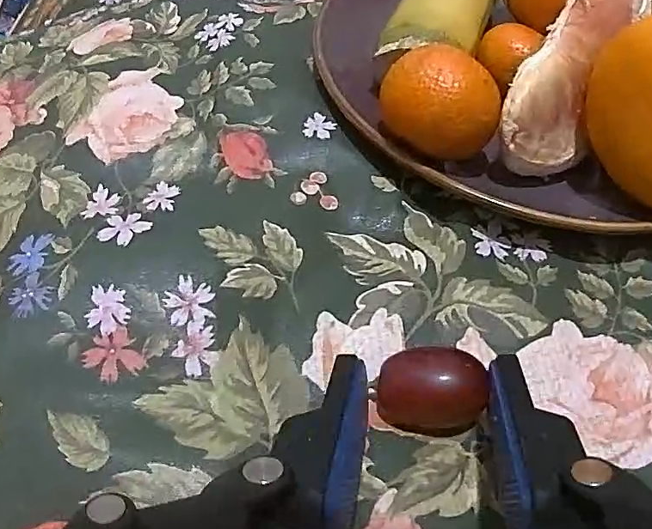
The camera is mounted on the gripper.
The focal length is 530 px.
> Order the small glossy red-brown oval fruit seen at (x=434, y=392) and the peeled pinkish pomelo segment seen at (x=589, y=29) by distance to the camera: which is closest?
small glossy red-brown oval fruit
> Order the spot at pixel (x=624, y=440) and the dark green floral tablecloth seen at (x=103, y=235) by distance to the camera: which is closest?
spot at pixel (x=624, y=440)
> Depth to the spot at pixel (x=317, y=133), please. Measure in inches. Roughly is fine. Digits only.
7
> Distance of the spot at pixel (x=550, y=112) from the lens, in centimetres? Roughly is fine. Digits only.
14
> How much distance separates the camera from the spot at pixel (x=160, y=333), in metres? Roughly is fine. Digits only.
0.13
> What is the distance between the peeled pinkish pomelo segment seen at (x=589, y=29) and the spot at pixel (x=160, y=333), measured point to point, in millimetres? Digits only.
158
